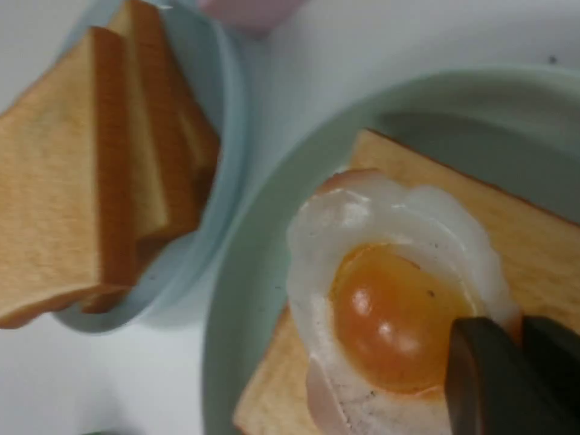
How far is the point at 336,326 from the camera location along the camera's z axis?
0.139m

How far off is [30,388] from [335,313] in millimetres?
299

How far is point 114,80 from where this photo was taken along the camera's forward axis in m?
0.252

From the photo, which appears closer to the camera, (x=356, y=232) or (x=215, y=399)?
(x=356, y=232)

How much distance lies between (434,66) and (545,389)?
13.7 cm

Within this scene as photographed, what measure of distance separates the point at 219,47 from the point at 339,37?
0.060 metres

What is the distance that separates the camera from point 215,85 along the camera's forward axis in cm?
26.4

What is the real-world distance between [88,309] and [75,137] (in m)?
0.093

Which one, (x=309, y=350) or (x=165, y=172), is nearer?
(x=309, y=350)

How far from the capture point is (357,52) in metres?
0.218

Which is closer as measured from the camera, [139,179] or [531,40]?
[531,40]

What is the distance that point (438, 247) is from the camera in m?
0.122

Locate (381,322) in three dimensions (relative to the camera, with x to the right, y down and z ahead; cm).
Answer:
(2.1, 2.4, 12.4)

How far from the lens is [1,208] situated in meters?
0.288

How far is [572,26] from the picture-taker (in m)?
0.166

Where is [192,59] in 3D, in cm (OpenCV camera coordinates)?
(-4.9, -7.9, 27.5)

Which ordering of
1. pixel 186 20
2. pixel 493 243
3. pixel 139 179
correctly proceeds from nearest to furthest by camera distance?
pixel 493 243 → pixel 139 179 → pixel 186 20

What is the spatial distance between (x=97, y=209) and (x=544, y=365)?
0.613 ft

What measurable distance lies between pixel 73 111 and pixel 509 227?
19.8 cm

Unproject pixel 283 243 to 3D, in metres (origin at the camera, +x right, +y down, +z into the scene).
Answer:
(-0.003, 0.011, 0.221)

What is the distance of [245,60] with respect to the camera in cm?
25.9

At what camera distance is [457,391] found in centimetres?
10.7

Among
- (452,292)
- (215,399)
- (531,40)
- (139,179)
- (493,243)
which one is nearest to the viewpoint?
(452,292)
